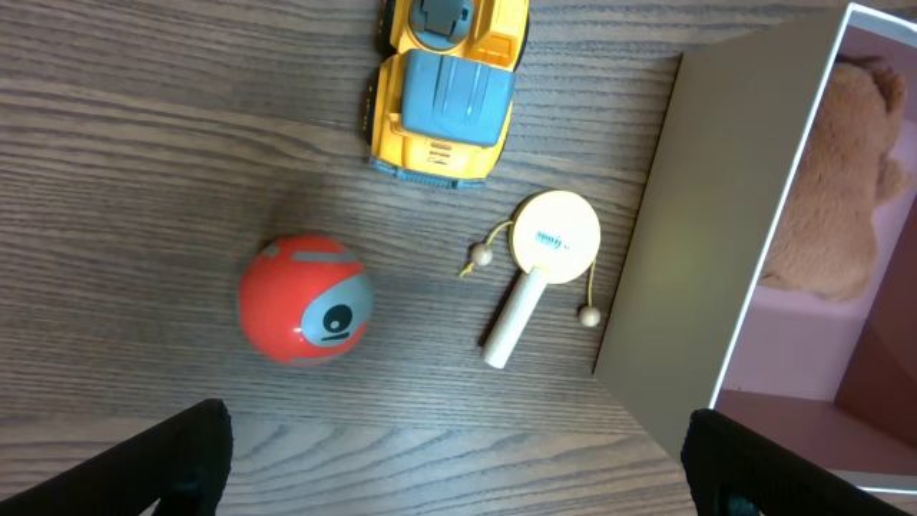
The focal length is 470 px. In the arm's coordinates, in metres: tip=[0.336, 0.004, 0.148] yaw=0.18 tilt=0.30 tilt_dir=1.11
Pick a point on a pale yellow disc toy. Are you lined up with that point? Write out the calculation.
Pale yellow disc toy: pixel (555, 234)
Going straight down, the gripper lands at: (405, 260)
Error right in the image ≈ 0.080 m
Error up in the image ≈ 0.013 m
Image right, in the arm's axes = (cos(yaw), sin(yaw)) = (cos(0.18), sin(0.18)) = (0.984, 0.179)
Image up, in the arm's axes = (-sin(yaw), cos(yaw)) = (-0.179, 0.984)
Move = error right × image right + error up × image up = 0.080 × (0.984, 0.179) + 0.013 × (-0.179, 0.984) = (0.076, 0.027) m
Target = tip + move = (0.336, 0.004) + (0.076, 0.027) = (0.412, 0.031) m
Length of the move = √(0.076² + 0.027²) = 0.081 m
Lined up (within 0.02 m)? 0.081 ≥ 0.02, so no
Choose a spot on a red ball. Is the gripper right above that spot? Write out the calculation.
Red ball: pixel (304, 288)
Going straight down, the gripper lands at: (405, 260)
Error right in the image ≈ -0.043 m
Error up in the image ≈ 0.002 m
Image right, in the arm's axes = (cos(yaw), sin(yaw)) = (cos(0.18), sin(0.18)) = (0.984, 0.179)
Image up, in the arm's axes = (-sin(yaw), cos(yaw)) = (-0.179, 0.984)
Move = error right × image right + error up × image up = -0.043 × (0.984, 0.179) + 0.002 × (-0.179, 0.984) = (-0.043, -0.006) m
Target = tip + move = (0.336, 0.004) + (-0.043, -0.006) = (0.293, -0.002) m
Length of the move = √((-0.043)² + (-0.006)²) = 0.043 m
Lined up (within 0.02 m)? 0.043 ≥ 0.02, so no
